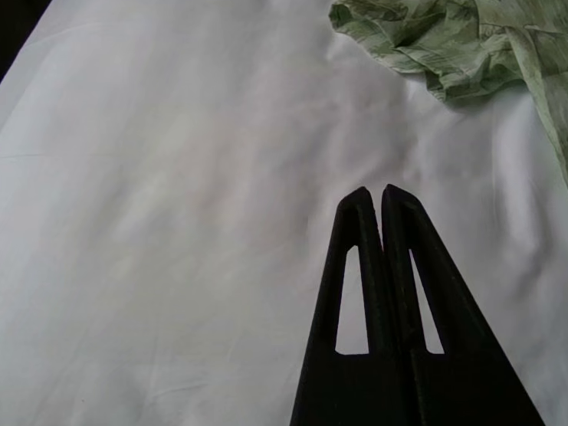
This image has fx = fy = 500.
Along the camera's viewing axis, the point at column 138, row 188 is 34.8 cm out.
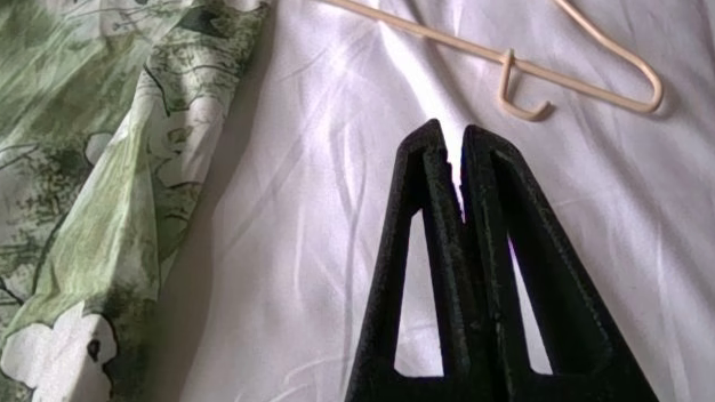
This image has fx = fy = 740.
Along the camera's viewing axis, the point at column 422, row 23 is 35.3 cm out.
